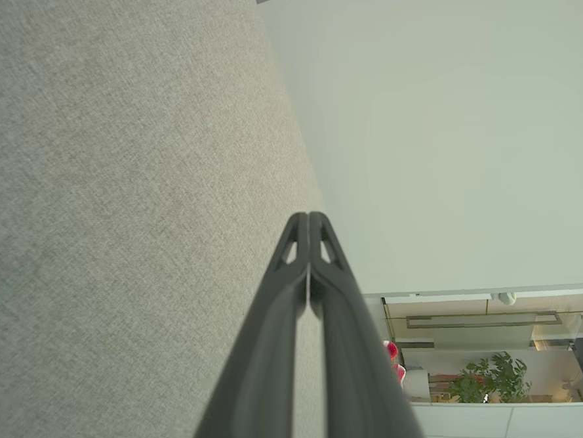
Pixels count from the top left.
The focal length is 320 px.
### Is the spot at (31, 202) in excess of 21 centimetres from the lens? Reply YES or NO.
NO

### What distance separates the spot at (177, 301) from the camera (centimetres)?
18 centimetres

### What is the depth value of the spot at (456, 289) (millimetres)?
1027 millimetres

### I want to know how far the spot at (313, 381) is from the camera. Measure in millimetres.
361 millimetres

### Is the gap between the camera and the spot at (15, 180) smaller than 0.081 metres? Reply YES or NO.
NO

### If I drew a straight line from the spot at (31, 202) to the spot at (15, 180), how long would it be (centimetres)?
1 centimetre

